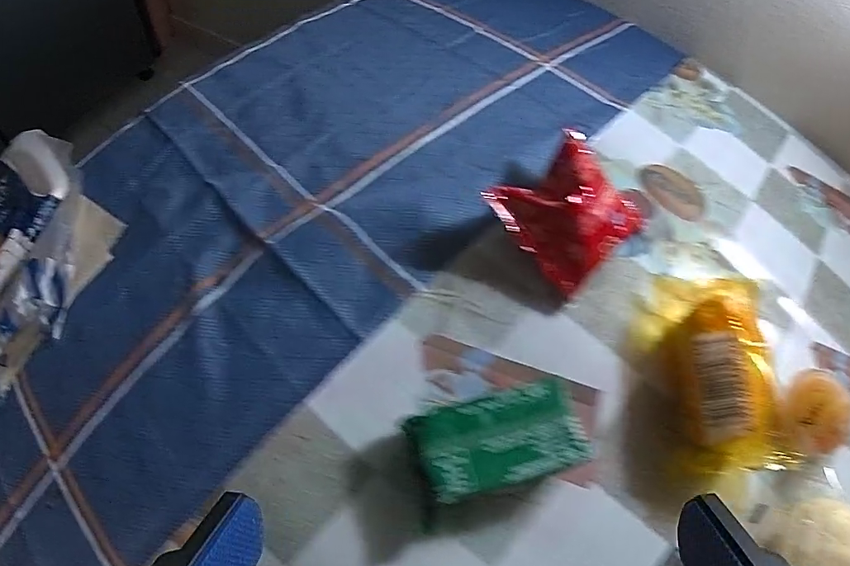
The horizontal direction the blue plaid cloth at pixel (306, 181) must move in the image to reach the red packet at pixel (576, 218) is right.
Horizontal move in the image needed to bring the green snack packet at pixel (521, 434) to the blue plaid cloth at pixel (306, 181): left.
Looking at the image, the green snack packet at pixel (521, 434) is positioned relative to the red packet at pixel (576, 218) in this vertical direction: down.
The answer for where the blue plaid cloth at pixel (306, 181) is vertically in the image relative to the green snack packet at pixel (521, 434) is up.
